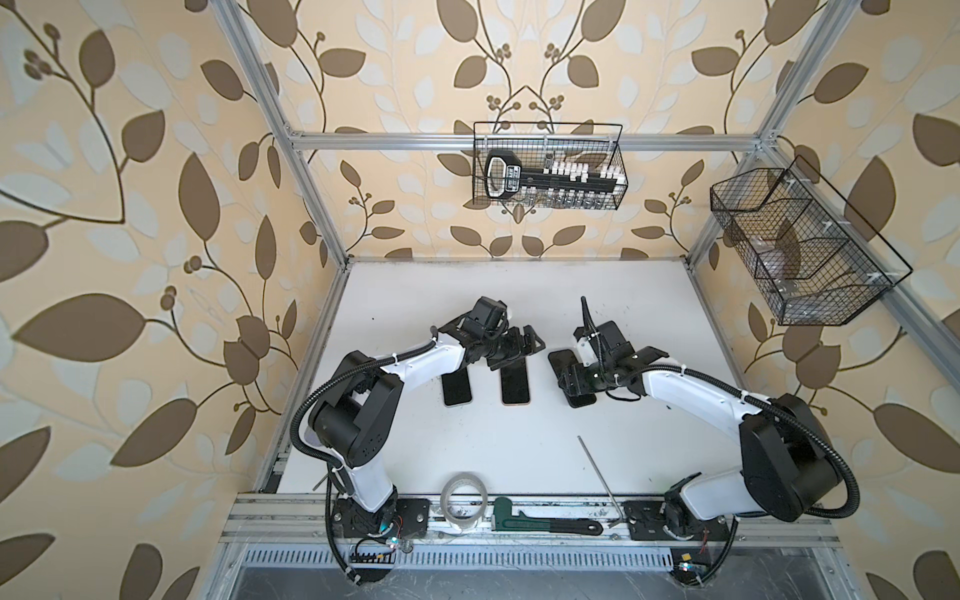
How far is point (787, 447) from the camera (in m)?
0.47
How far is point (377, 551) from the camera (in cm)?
74.4
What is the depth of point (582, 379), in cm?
79.2
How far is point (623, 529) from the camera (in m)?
0.74
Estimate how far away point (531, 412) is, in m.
0.91
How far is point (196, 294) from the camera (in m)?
0.68
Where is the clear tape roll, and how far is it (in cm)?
(453, 480), 76.7 cm
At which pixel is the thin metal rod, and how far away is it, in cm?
(622, 519), 75.5 cm
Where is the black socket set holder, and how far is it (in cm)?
(562, 181), 83.8 cm
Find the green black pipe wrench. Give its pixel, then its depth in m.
(502, 519), 0.740 m
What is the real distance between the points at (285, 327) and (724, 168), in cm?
124.2
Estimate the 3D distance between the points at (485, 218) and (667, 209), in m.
0.55
